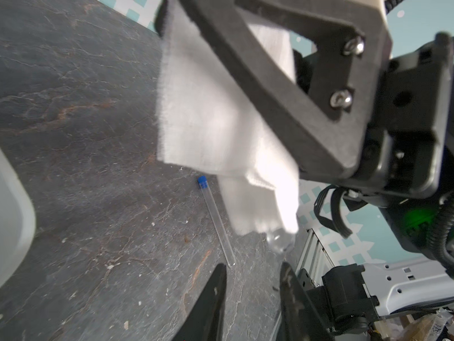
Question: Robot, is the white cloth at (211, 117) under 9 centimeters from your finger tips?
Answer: yes

